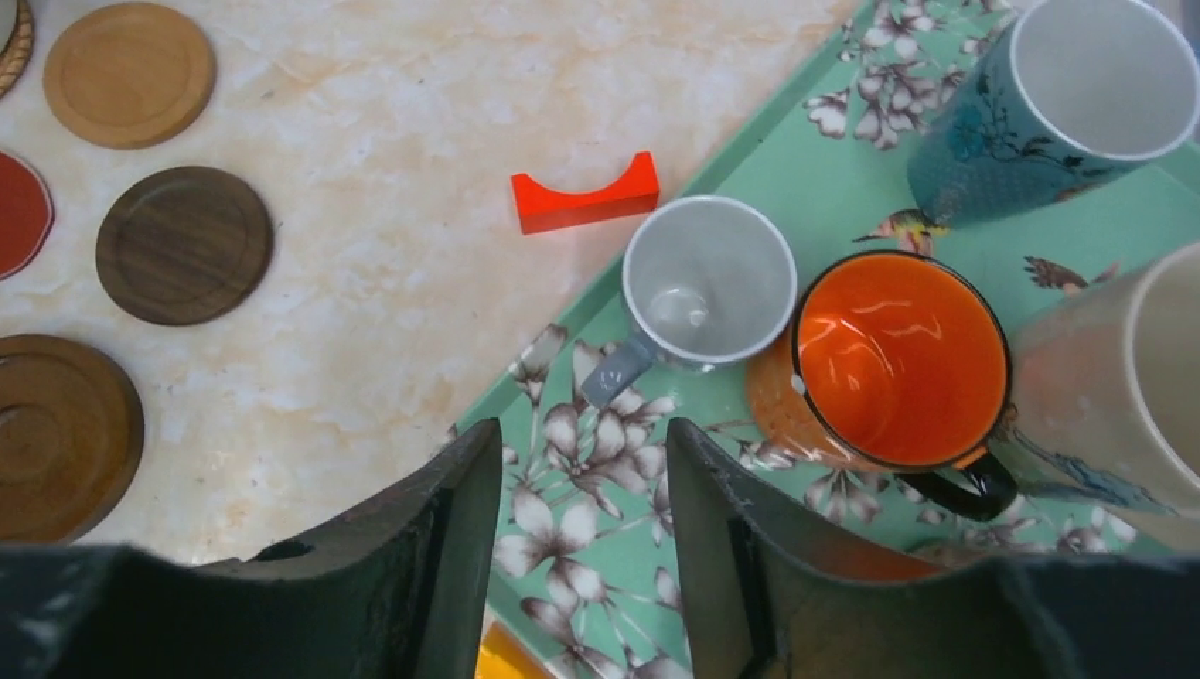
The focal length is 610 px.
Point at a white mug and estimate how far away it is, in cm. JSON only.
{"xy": [711, 283], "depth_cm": 30.7}
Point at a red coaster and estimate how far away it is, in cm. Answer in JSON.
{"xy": [31, 218], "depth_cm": 32.6}
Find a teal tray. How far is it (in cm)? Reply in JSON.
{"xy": [585, 593], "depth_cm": 29.7}
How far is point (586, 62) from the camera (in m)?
0.363
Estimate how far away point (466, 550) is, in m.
0.099
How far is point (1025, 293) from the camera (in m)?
0.340
